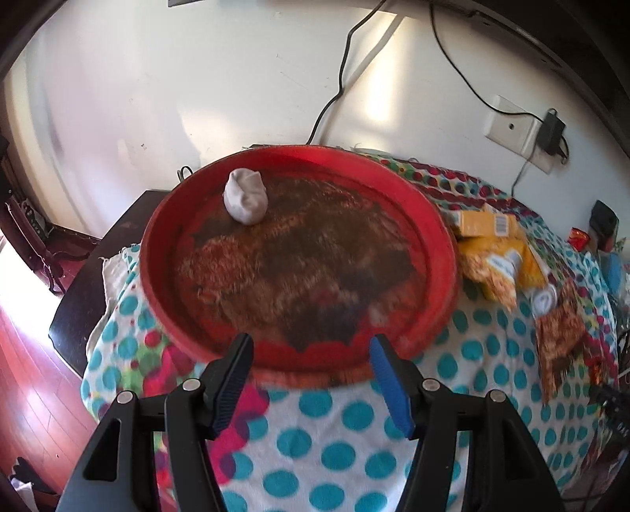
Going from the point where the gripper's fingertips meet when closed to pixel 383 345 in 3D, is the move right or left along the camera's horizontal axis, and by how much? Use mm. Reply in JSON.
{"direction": "right", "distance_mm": 32}

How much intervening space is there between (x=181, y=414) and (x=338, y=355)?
14.1 centimetres

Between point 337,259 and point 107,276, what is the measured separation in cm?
46.5

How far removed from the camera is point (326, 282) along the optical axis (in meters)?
0.223

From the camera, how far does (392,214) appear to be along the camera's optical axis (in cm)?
29.4

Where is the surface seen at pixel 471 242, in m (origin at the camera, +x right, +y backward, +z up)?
(0.188, -0.235, 0.034)

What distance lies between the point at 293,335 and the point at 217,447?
4.27 inches

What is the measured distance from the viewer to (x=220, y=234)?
25.3 cm

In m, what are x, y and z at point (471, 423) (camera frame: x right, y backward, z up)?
(0.055, -0.057, -0.052)

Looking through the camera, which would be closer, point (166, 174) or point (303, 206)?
point (303, 206)

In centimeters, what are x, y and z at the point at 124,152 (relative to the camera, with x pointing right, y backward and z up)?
(-52.4, -46.8, 33.6)

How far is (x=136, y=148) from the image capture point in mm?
456

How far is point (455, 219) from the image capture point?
0.820 feet

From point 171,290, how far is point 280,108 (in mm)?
346

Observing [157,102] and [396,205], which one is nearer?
[396,205]

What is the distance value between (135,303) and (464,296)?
33.9 cm

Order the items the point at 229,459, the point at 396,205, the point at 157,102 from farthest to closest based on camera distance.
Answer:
the point at 157,102
the point at 396,205
the point at 229,459

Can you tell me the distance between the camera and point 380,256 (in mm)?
248

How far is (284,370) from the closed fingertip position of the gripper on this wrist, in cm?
5.9

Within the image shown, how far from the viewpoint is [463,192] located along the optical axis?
0.359 m

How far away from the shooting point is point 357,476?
12.3 centimetres

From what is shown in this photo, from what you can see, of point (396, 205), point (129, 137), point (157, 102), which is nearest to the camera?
point (396, 205)

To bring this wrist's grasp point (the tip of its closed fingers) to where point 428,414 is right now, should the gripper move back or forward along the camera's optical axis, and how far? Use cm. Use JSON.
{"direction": "back", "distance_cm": 7.2}

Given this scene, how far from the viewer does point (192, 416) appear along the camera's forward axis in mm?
57

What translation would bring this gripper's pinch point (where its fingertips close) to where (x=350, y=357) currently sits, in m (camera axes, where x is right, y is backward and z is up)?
(0.032, -0.050, -0.032)

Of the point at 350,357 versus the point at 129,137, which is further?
the point at 129,137

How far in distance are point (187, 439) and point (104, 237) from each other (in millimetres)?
629
